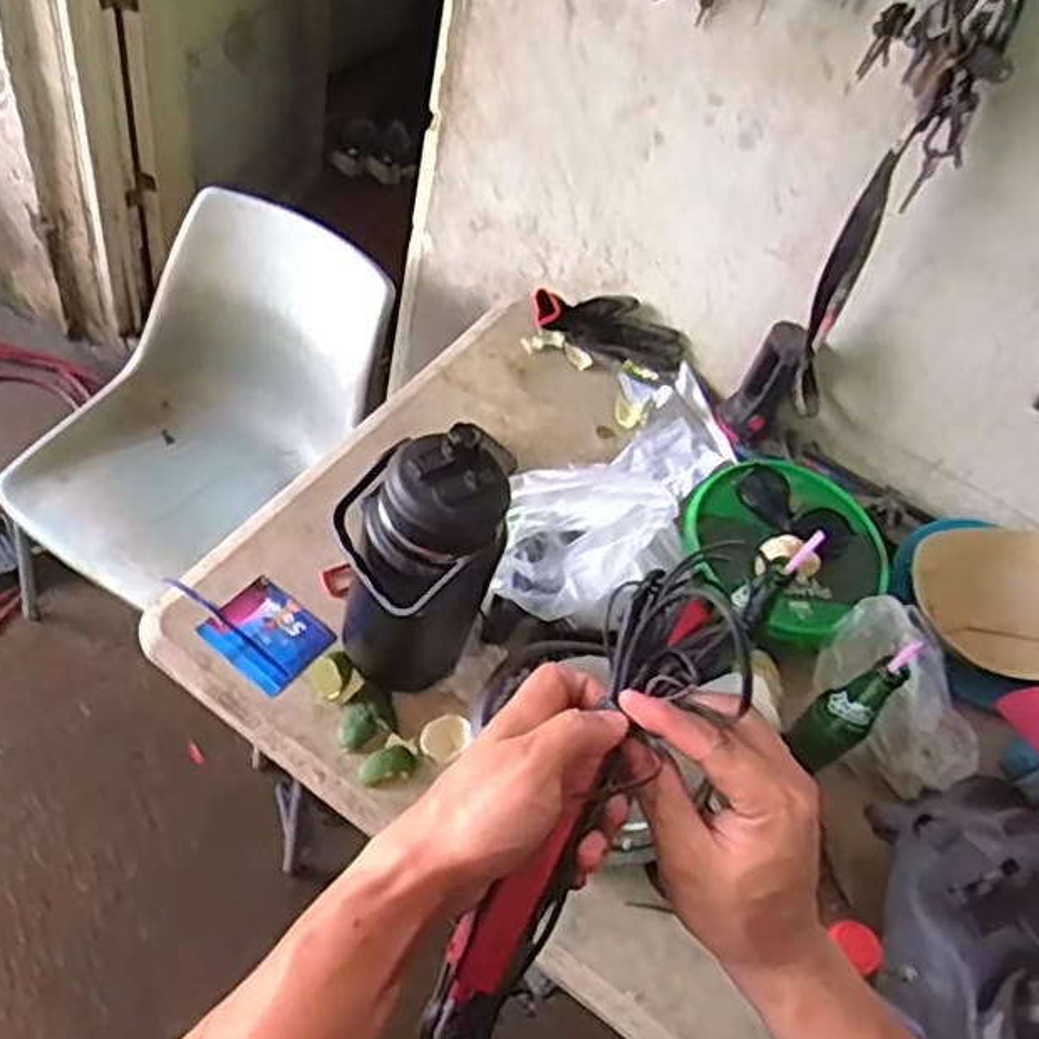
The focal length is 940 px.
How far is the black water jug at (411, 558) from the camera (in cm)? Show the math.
Edge pixels: (432, 432), (401, 694)
Real size ≈ 24.3 cm
Size in pixels = √((432 − 401)² + (694 − 432)²) = 264 px
Distance from the camera = focal length × real size ÷ size in pixels = 940 × 24.3 ÷ 264 = 86.5 cm
